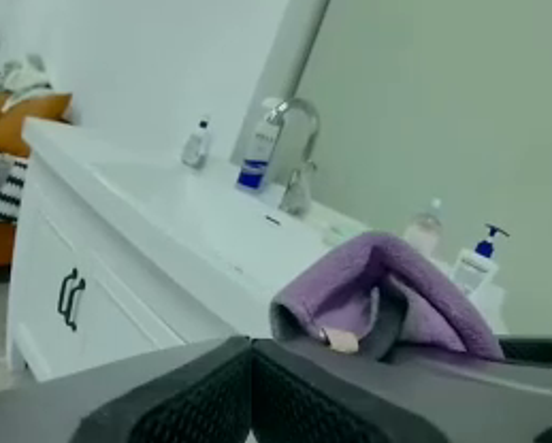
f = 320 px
The range from the camera to the spot at (431, 30) is 782 mm.
Of the spot at (339, 94) and the spot at (476, 226), the more distant from the viewpoint is the spot at (339, 94).
The spot at (9, 71) lies at roughly 1432 mm from the camera.
The camera sees the spot at (374, 3) at a depth of 850 mm.
